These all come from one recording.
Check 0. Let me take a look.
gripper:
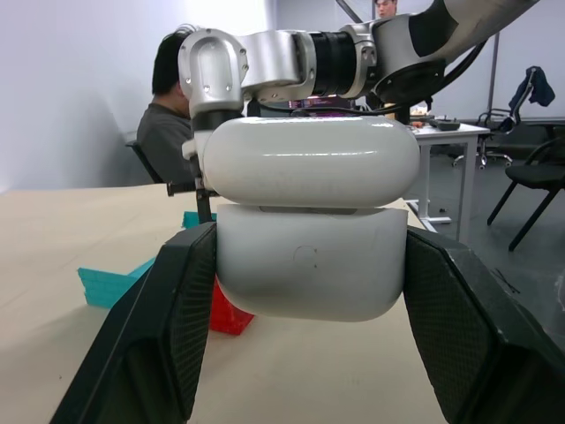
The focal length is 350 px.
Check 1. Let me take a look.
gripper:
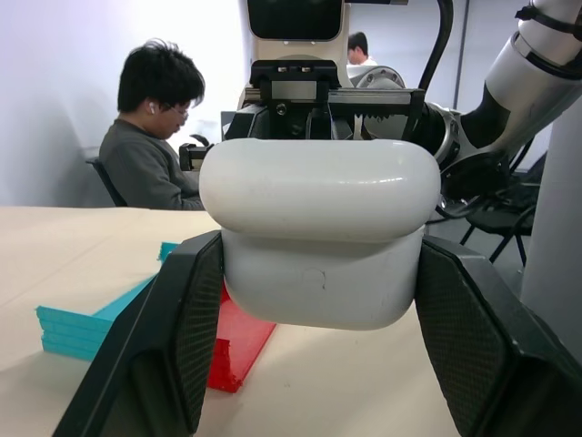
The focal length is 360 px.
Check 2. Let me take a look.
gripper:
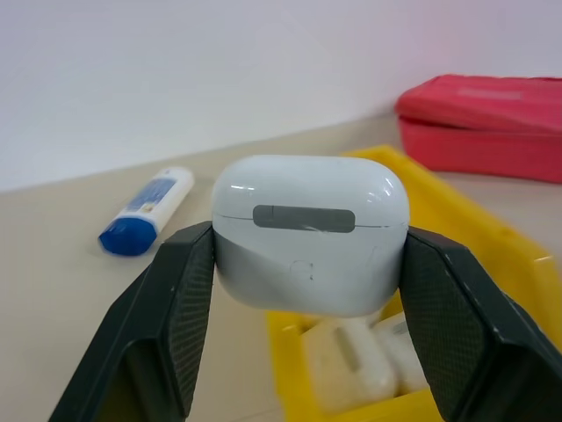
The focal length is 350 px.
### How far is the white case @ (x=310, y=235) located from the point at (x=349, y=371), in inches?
4.2 in

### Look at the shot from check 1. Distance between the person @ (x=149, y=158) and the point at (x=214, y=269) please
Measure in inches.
35.1 in

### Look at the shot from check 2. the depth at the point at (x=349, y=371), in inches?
6.5 in

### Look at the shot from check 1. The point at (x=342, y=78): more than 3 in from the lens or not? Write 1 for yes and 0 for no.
1

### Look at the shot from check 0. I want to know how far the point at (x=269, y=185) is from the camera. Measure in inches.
3.4 in

